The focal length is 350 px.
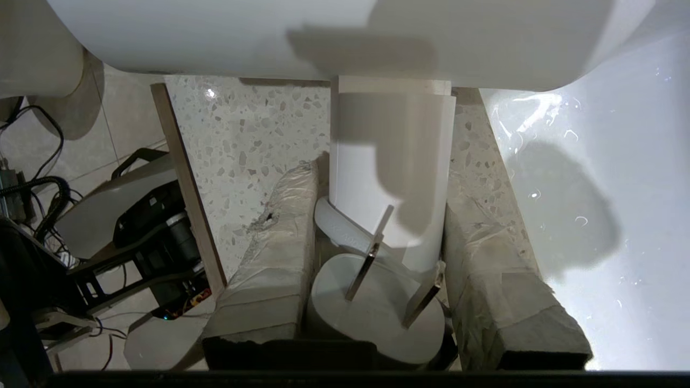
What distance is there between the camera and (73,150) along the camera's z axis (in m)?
1.245

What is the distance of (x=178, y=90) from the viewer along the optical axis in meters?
0.628

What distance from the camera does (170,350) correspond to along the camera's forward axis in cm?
92.7

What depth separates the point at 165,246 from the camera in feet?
3.042

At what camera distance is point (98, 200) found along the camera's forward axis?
921 millimetres

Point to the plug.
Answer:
(372, 306)

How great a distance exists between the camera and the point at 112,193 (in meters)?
0.912

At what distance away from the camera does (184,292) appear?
95.6 cm

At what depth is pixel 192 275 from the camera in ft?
3.113
